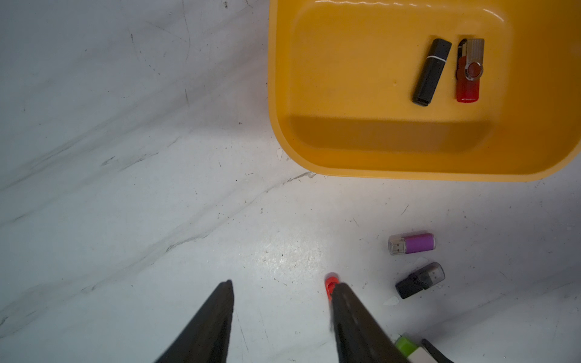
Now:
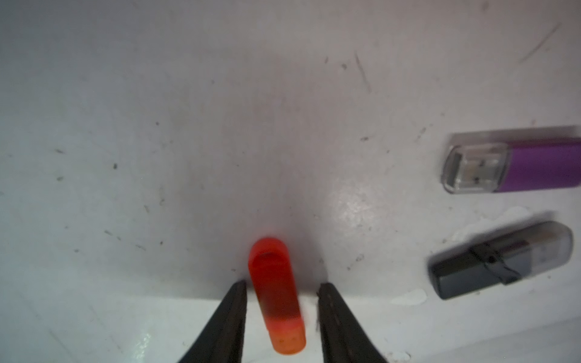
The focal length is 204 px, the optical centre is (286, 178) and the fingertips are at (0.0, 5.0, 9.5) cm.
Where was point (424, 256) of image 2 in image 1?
[391, 280]
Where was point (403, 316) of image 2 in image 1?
[391, 311]
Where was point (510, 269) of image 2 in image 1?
[423, 282]
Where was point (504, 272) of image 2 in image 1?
[422, 283]
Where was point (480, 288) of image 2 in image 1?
[416, 292]
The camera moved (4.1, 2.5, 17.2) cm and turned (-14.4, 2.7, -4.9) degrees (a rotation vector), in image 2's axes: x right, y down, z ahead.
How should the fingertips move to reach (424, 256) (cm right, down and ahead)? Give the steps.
Match in image 1: (391, 280)
Lens distortion: small
With the camera's turn undone = (391, 280) rotated by (14.4, -2.7, 4.9) degrees = (365, 228)
Disparity in x = 365 - 424 = -59 px
Pixels from centre = 365 - 286 = 79 px
Depth = (focal length · move right - pixels from centre · move ahead) / disparity = (204 · 4.1 - 79 · 17.2) / (-59) = (836.4 - 1358.8) / (-59) = -522.4 / (-59) = 8.9 cm
Right of the camera ≈ 6.0 cm
Down from the camera ≈ 3.2 cm
Offset = (right, down, depth) - fingertips = (6.0, 3.2, 8.9) - (0.0, 5.0, 9.5) = (6.0, -1.8, -0.6) cm
Between the fingers? no
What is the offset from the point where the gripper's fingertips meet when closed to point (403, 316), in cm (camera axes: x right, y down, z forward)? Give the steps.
Match in image 1: (391, 311)
Lens distortion: small, but non-square pixels can throw off triangulation
Estimated depth ≈ 10.6 cm
Right of the camera ≈ 6.1 cm
Down from the camera ≈ 6.7 cm
Offset = (right, down, depth) - fingertips = (6.1, 6.7, 10.6) - (0.0, 5.0, 9.5) = (6.1, 1.7, 1.1) cm
Between the fingers? no
